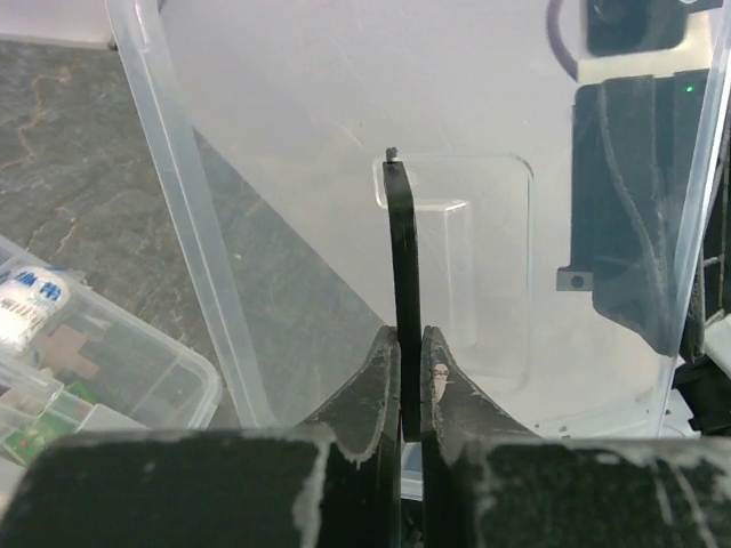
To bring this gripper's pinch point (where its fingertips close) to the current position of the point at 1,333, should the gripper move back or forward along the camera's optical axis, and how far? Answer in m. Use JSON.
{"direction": "forward", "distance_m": 0.143}

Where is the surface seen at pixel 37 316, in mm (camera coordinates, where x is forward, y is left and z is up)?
(309, 191, -25)

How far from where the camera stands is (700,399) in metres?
0.435

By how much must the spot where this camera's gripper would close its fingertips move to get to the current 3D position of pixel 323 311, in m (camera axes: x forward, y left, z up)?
(0.572, 0.072, -0.034)

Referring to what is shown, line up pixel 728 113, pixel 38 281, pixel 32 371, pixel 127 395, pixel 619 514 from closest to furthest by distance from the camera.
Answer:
pixel 619 514 < pixel 728 113 < pixel 32 371 < pixel 38 281 < pixel 127 395

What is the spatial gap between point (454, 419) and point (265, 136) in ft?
2.553

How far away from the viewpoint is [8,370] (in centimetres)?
28.4

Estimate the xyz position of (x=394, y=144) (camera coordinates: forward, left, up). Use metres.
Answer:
(0.729, -0.045, 0.191)

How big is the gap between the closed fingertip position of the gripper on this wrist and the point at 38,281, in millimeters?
270

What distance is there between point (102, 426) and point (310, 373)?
0.330 m

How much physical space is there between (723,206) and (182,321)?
49.8 cm

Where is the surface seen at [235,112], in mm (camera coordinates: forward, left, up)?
(803, 201, 255)

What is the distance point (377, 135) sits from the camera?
0.736 meters

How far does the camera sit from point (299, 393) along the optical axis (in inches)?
23.04

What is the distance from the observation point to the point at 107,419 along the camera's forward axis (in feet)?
0.998

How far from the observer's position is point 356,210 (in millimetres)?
786

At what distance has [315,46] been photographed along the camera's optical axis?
727mm

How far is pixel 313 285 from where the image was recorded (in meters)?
0.742

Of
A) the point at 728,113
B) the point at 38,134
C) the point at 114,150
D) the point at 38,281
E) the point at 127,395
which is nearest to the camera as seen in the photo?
the point at 728,113

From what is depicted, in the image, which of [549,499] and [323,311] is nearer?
[549,499]

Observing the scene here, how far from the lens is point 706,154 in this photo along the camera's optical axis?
176 mm

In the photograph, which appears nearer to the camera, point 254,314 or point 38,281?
point 38,281

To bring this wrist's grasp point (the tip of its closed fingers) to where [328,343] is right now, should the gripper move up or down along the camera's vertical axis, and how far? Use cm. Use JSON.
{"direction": "down", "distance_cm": 7.5}

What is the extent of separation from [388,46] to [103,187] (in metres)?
0.408

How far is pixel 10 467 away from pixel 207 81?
2.229ft

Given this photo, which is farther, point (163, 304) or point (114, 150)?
point (114, 150)

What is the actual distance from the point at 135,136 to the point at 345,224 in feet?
1.025
